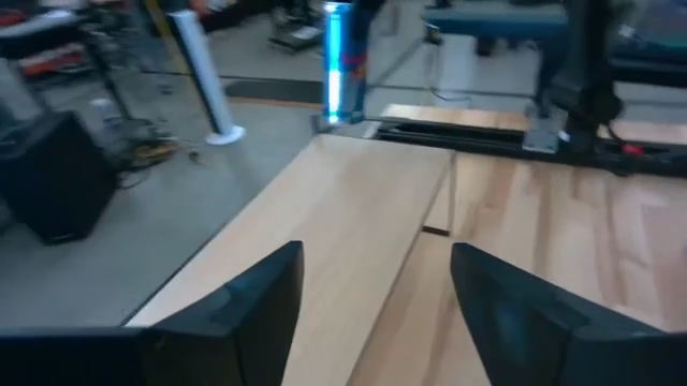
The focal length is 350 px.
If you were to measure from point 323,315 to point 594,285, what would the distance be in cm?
34.7

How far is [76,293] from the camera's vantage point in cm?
169.3

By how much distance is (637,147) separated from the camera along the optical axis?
1.868 ft

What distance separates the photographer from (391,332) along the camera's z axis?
1.343ft

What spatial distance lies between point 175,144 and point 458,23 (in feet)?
8.228

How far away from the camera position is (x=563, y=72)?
523 millimetres

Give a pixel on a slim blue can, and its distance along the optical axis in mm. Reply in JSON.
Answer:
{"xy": [342, 59], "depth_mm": 380}

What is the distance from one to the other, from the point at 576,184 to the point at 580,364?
601 mm

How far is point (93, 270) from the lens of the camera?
179.6cm

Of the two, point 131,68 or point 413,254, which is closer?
point 413,254

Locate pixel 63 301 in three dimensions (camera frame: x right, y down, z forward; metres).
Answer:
(-1.367, 0.510, 1.663)

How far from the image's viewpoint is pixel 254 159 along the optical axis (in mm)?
2413

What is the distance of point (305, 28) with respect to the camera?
4.337 m

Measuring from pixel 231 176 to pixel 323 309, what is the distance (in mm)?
2165

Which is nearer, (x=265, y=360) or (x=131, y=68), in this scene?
(x=265, y=360)

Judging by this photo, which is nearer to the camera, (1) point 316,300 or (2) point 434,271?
(1) point 316,300

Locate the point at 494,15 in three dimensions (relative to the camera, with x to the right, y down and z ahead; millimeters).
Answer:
(376, -461, 878)

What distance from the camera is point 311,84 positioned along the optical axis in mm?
3305
